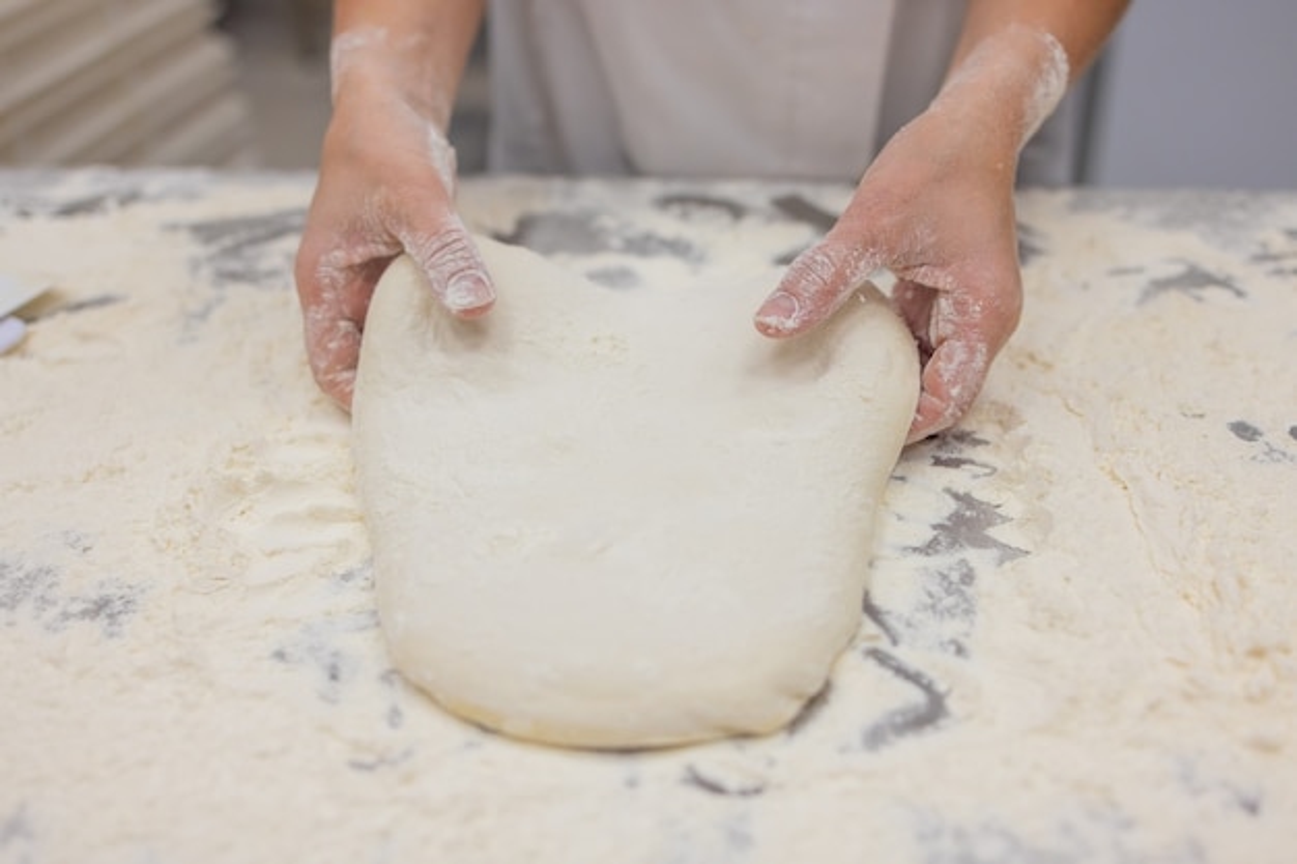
the dough at (620,498) physical width ... 250 mm
the dough at (620,498) z-depth ... 874 mm
